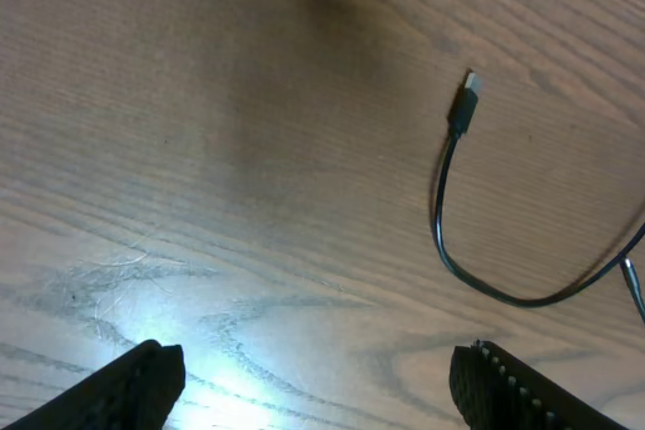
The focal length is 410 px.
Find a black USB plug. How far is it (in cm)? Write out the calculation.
Position in the image: (460, 115)
Edges: (453, 134), (475, 74)
Span in the image = √((475 − 453)² + (134 − 74)²) = 64 px
Actual span ≈ 4.5 cm
Distance from the camera = focal length × actual span / span in the image = 410 × 4.5 / 64 = 28.8 cm
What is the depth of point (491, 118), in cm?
28.8
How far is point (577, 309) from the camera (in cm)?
31.7
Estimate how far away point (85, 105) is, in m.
0.232
